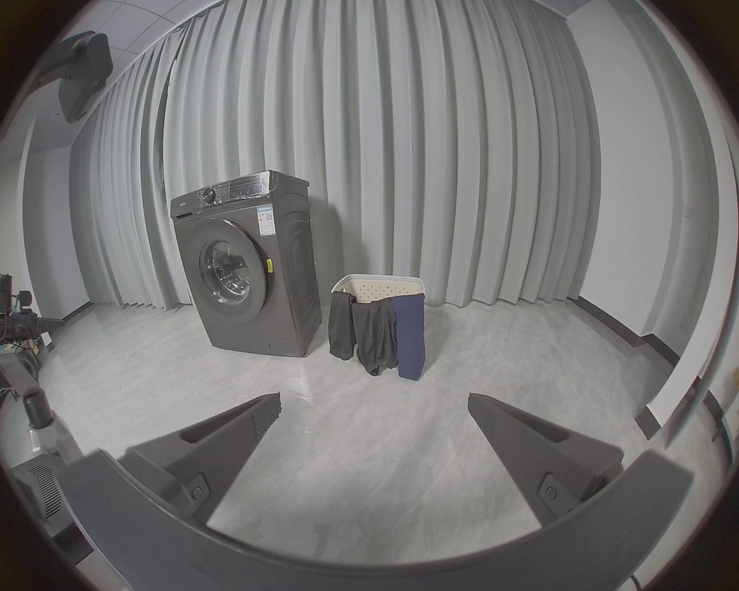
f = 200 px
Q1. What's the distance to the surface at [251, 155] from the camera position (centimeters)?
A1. 100.0

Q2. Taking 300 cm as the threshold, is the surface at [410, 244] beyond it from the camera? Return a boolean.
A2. false

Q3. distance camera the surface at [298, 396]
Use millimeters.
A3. 738

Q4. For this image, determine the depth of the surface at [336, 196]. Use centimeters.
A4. 113.1

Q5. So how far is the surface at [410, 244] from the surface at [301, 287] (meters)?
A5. 0.698

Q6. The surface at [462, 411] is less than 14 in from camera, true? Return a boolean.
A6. false

